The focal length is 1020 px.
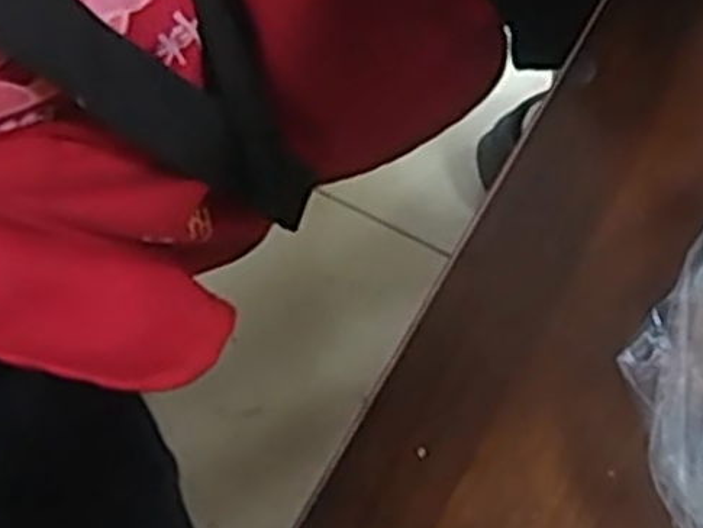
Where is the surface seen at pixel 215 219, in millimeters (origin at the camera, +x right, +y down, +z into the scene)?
(-58, -21, 498)

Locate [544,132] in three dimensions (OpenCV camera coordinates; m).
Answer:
(0.069, -0.047, 0.359)

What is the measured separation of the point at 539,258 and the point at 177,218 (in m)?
0.189

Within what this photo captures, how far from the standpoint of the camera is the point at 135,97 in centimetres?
42.0

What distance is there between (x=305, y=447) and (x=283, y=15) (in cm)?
44.6

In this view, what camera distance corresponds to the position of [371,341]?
0.831 meters

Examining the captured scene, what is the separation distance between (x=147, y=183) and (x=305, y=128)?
7.9cm

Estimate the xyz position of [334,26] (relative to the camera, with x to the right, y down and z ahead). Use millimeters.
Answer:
(-5, -101, 448)

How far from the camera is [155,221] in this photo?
0.471m

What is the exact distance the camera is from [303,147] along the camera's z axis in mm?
512

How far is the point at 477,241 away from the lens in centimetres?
34.8

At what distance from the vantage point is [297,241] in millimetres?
857

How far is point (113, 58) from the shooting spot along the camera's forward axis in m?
0.412

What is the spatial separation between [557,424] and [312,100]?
216mm

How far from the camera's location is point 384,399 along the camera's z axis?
0.343m

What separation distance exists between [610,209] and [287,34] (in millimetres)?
172

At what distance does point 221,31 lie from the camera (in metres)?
0.453

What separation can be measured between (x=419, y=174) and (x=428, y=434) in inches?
20.69
